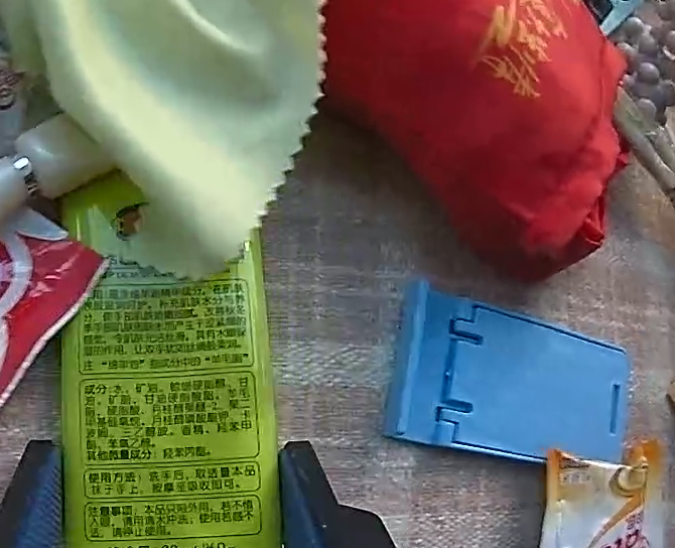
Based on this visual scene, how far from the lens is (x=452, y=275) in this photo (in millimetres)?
155

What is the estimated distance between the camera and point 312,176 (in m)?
0.15

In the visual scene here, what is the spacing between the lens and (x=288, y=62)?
0.406 ft

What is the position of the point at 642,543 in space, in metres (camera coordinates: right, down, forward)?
(0.089, 0.070, 0.146)

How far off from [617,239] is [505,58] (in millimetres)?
83

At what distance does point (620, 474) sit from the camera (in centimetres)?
14.3

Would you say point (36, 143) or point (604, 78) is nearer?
point (36, 143)

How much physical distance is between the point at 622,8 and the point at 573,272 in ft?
0.35

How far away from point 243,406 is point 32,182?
0.06 meters

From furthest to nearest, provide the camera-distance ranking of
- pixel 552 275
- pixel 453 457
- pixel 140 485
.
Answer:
pixel 552 275
pixel 453 457
pixel 140 485

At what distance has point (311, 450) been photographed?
115 mm

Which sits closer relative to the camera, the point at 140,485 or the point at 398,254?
the point at 140,485

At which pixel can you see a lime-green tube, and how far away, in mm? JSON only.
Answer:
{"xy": [170, 377], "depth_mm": 113}

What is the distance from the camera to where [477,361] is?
0.481 feet

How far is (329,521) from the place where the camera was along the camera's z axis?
9.3 centimetres

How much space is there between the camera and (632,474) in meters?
0.14

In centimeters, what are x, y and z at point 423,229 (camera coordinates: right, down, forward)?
(2.2, -1.1, 15.6)

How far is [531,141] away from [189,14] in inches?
2.97
